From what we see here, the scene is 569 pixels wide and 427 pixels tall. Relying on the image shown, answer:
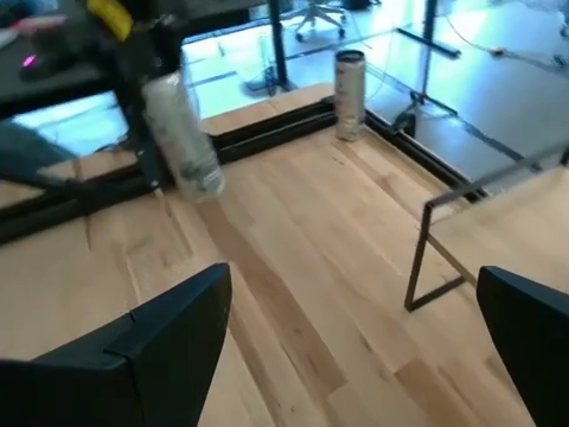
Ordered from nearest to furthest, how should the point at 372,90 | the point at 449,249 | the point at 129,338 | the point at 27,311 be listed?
the point at 129,338 < the point at 449,249 < the point at 27,311 < the point at 372,90

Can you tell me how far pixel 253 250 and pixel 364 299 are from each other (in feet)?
0.584

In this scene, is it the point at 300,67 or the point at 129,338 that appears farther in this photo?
the point at 300,67

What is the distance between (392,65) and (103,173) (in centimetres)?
273.6

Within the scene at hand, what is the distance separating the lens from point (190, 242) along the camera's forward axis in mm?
593

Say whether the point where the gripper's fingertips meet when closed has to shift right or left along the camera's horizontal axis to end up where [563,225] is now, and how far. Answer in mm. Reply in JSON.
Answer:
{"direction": "right", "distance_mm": 246}

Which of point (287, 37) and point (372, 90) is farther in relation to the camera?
point (287, 37)

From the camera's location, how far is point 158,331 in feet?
0.230

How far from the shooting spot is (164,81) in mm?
456

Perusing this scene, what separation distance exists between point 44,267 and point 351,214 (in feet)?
1.493

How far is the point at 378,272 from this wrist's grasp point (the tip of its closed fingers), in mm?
420

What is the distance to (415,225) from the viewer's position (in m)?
0.561

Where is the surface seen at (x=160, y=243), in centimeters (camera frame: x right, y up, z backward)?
(-18.3, -4.5, -59.9)

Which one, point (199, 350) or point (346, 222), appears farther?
point (346, 222)

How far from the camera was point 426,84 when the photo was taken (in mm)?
2571

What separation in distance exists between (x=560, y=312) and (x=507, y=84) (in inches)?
120.84

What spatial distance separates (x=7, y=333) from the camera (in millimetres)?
514

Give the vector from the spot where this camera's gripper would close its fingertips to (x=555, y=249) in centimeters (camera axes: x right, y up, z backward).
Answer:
(22.3, -1.4, -21.5)

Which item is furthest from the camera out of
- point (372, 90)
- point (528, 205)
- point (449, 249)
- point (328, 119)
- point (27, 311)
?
point (372, 90)

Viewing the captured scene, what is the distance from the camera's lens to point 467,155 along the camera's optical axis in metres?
2.025

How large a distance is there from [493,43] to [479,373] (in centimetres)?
349.6

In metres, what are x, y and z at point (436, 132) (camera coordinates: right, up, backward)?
(0.922, 0.492, -2.231)

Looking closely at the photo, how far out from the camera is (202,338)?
8.8 centimetres

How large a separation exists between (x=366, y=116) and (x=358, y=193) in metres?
0.227

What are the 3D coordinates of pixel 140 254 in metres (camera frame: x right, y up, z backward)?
(-0.208, -0.060, -0.587)

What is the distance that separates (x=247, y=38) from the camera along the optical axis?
345.6 centimetres

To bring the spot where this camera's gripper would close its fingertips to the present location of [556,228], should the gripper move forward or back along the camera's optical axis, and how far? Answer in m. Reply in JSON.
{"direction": "forward", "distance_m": 0.232}
